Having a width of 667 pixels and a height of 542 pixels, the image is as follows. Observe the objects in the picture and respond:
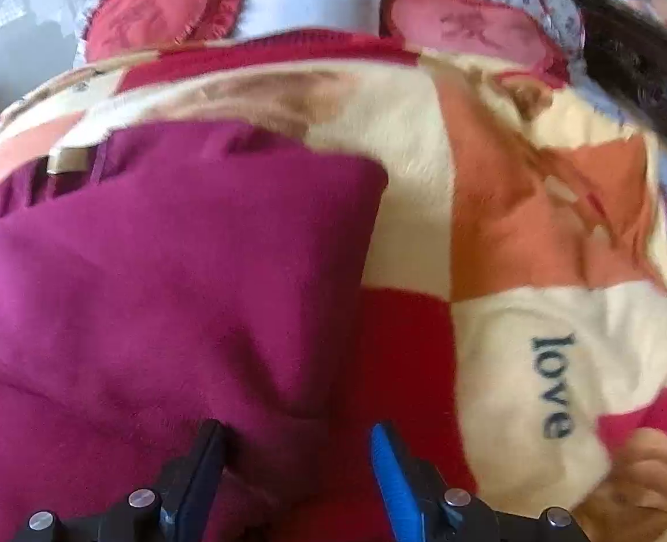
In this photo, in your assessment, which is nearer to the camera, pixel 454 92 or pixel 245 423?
pixel 245 423

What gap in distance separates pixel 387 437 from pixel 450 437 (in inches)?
2.20

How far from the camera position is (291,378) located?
0.12 m

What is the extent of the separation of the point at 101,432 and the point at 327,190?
14.2 centimetres

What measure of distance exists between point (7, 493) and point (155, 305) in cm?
12.4

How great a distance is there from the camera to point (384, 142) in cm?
21.6

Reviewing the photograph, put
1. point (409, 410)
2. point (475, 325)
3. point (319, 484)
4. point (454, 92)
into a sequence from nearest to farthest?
1. point (319, 484)
2. point (409, 410)
3. point (475, 325)
4. point (454, 92)

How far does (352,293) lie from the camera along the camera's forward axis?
0.14m

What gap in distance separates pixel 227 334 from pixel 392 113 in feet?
0.62

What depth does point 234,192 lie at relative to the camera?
0.511ft

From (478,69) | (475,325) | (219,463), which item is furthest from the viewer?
(478,69)

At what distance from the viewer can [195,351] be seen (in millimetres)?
123

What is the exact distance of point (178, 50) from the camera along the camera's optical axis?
0.36m

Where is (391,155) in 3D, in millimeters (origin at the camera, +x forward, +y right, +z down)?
(211, 36, -72)

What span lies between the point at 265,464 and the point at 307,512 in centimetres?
2.8

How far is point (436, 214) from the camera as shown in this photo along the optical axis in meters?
0.20

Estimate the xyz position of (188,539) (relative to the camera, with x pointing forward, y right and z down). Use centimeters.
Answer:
(5.8, -3.2, 5.9)

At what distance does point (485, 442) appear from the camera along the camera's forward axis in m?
0.14

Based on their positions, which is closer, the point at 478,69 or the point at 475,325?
the point at 475,325

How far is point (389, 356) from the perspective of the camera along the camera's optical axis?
0.494ft

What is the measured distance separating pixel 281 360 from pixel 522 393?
0.369 feet

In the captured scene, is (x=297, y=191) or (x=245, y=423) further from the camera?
(x=297, y=191)

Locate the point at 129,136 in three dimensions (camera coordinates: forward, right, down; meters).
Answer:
(0.200, -0.132, -0.098)
